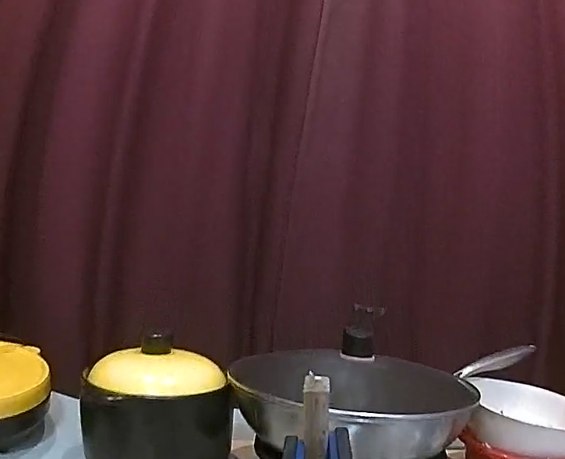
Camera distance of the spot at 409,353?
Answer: Looks like 948 millimetres.
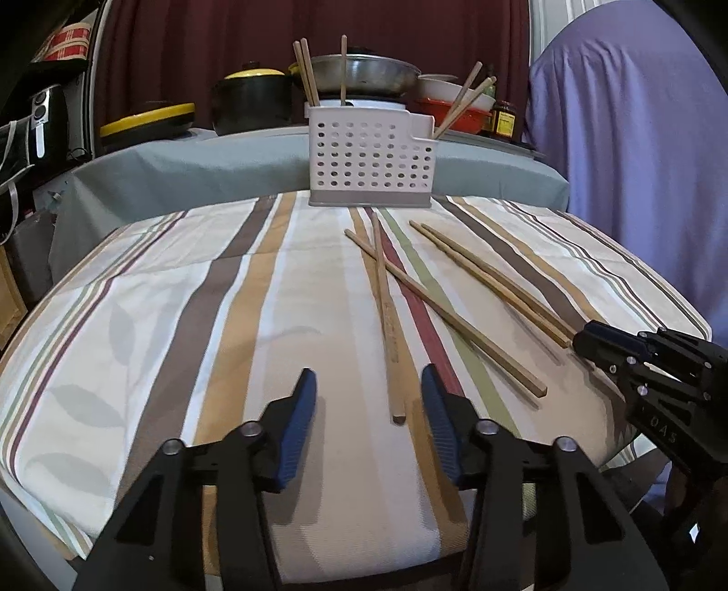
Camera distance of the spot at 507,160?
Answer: Looks like 539 millimetres.
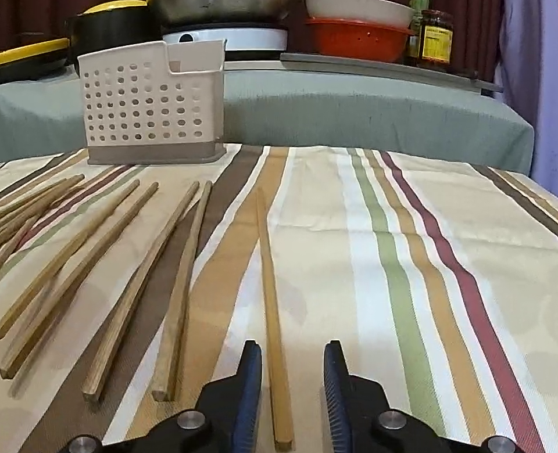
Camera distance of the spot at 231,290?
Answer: Looks like 183 millimetres.
